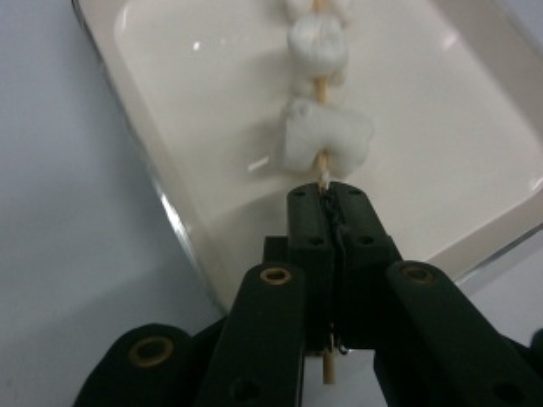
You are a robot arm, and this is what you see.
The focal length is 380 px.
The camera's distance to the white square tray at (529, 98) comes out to 0.145 metres.
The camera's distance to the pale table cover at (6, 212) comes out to 0.112 metres.
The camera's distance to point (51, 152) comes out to 0.120 metres.
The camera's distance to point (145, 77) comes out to 0.133 metres.
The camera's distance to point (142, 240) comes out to 0.114 metres.
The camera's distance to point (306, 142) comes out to 0.092 metres.
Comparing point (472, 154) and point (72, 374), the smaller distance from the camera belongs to point (72, 374).
